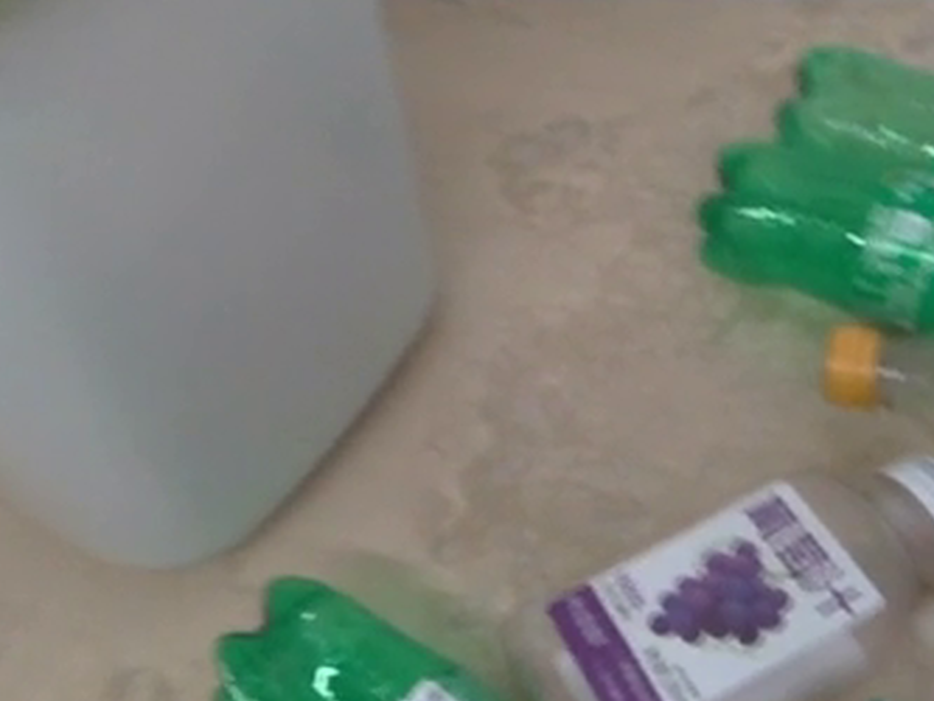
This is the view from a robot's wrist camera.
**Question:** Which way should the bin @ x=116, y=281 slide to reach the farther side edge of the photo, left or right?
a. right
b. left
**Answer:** a

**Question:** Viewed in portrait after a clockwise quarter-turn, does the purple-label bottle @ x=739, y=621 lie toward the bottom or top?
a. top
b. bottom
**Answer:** b

